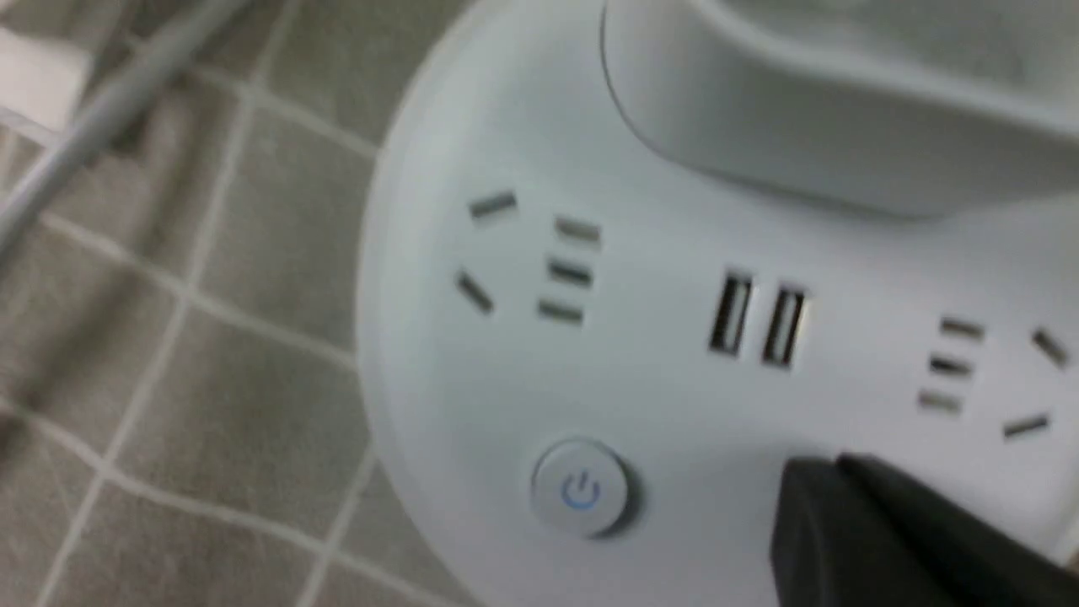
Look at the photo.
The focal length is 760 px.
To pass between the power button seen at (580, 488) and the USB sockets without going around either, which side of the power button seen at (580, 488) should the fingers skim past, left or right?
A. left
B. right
B. right
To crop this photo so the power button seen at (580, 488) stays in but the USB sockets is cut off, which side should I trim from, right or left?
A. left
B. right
B. right
